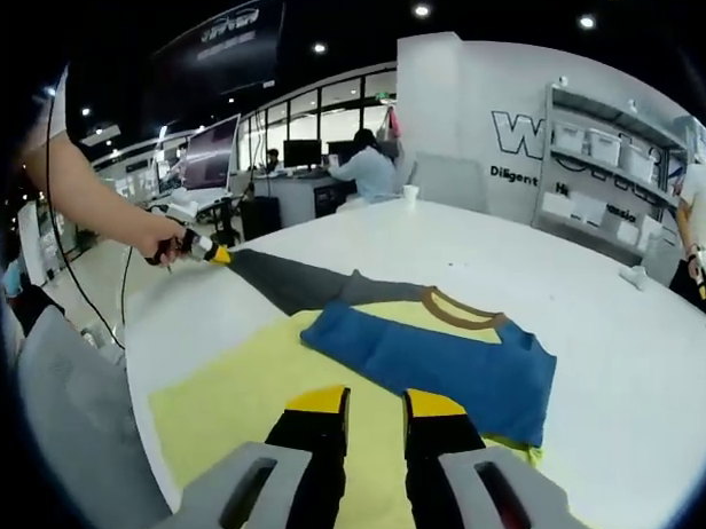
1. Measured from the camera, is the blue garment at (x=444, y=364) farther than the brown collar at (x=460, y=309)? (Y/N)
N
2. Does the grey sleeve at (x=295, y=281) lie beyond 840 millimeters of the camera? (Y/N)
N
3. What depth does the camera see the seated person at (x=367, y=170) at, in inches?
79.1 inches
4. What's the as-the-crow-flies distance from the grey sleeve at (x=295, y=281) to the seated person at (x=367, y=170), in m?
1.815 meters
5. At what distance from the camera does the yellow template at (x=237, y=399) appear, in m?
0.204 meters
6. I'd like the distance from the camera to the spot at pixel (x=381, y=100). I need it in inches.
120.1 inches
